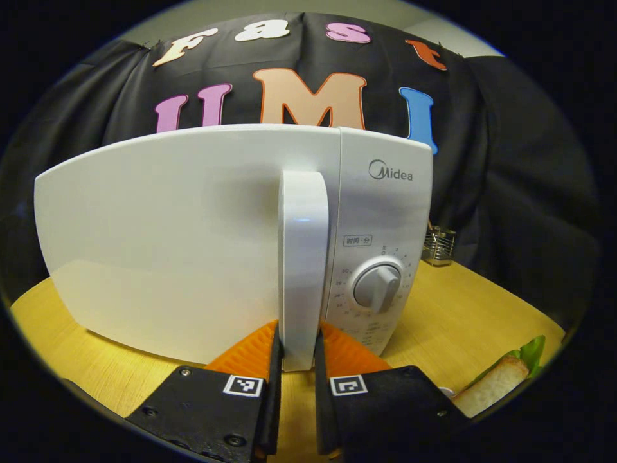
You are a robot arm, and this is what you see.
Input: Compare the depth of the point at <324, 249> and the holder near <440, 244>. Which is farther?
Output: The holder near <440, 244> is deeper.
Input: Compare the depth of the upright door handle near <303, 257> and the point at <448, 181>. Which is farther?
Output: The point at <448, 181> is deeper.
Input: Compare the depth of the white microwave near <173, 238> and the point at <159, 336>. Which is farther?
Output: The point at <159, 336> is deeper.
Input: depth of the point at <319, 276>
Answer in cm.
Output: 8.9 centimeters, roughly.
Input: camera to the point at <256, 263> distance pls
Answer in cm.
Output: About 11.6 centimeters from the camera.
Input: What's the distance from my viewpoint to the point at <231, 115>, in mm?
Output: The camera is 471 millimeters from the point at <231, 115>.
